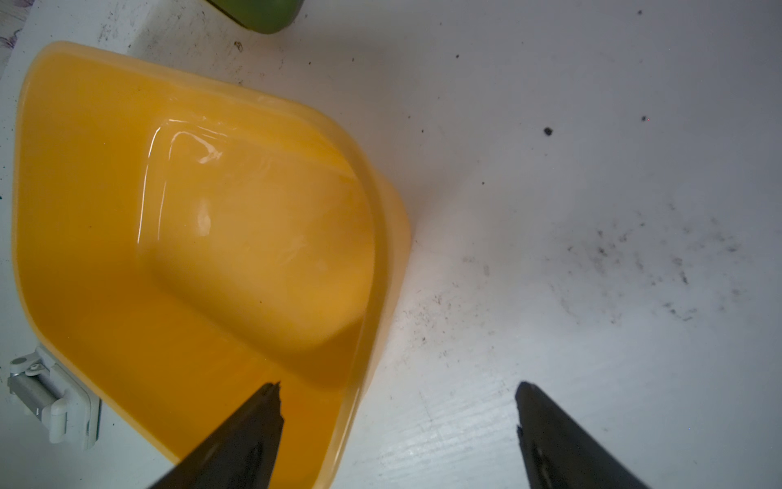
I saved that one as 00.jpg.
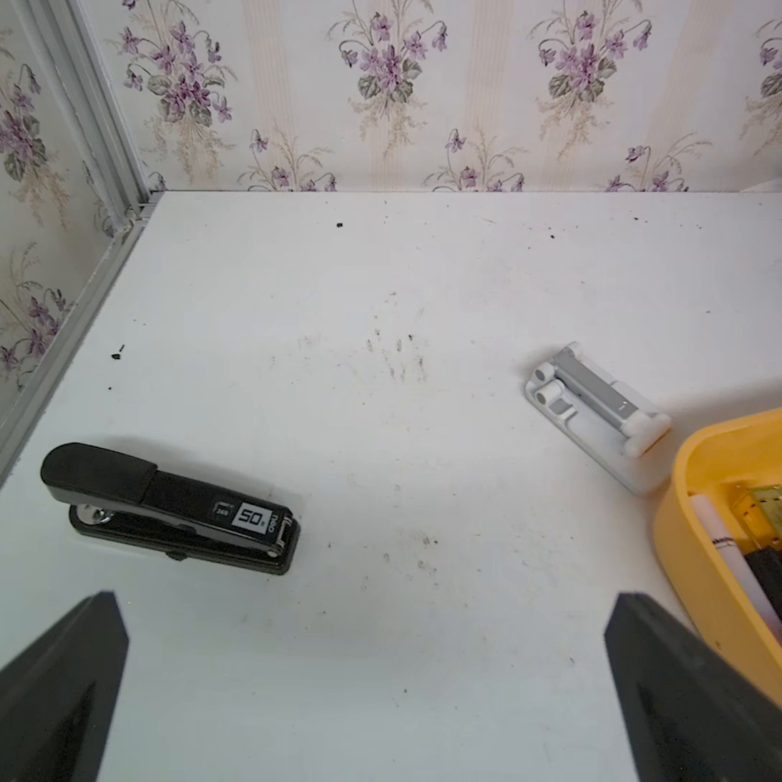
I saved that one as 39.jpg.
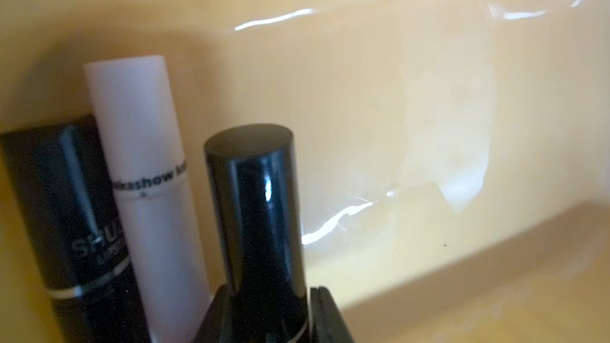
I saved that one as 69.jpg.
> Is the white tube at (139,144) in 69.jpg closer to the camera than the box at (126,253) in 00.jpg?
yes
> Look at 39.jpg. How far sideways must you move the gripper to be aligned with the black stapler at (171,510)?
119 millimeters left
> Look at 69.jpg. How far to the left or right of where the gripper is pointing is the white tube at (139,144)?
36 millimeters left
